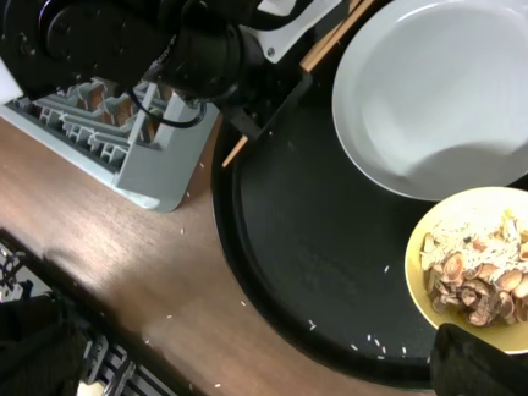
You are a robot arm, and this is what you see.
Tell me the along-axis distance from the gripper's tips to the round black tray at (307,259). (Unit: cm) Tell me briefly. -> Approx. 26.2 cm.
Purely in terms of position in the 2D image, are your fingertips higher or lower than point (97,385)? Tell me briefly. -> The fingertips are higher in the 2D image.
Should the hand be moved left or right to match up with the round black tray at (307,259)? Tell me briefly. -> Looks like right.
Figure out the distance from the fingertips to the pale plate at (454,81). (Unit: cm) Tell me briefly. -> approx 33.4 cm
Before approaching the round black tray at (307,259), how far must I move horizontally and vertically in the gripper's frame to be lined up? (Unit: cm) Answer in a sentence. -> Go 5.1 cm right and 15.0 cm down.
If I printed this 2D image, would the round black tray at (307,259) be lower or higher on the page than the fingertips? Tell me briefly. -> In the 2D image, the round black tray at (307,259) appears higher than the fingertips.
